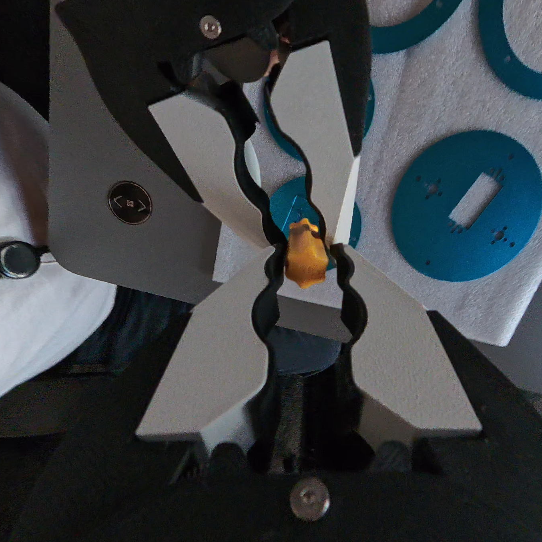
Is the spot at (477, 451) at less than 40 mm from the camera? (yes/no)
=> No.
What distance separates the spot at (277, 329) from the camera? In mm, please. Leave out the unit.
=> 477
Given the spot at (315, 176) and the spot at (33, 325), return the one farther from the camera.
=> spot at (33, 325)
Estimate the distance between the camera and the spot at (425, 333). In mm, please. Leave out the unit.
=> 81
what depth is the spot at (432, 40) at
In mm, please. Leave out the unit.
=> 208
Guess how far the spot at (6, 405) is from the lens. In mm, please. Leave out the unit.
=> 507
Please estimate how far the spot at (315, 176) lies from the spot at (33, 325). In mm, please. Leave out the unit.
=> 295
